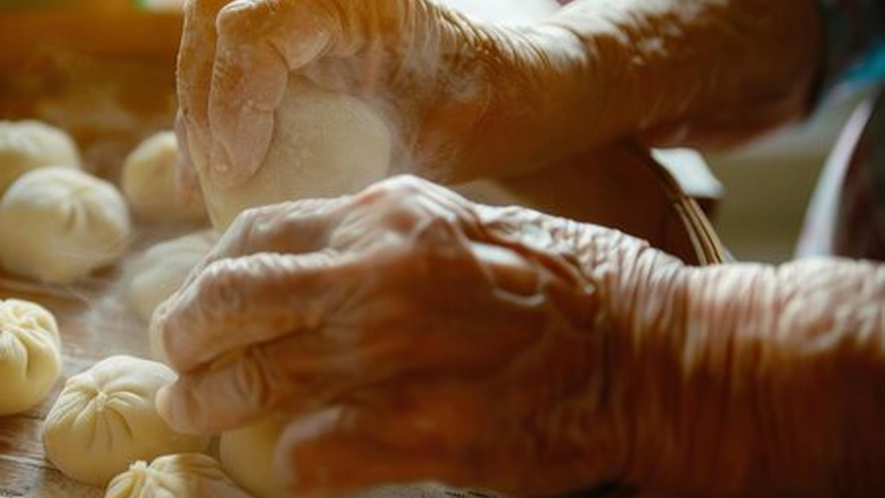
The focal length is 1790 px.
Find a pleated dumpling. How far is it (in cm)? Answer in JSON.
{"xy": [111, 420], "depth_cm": 47.5}
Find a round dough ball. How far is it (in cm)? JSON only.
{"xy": [309, 154], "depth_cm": 50.1}
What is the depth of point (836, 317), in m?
0.411
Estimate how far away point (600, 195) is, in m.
0.556
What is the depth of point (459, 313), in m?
0.412
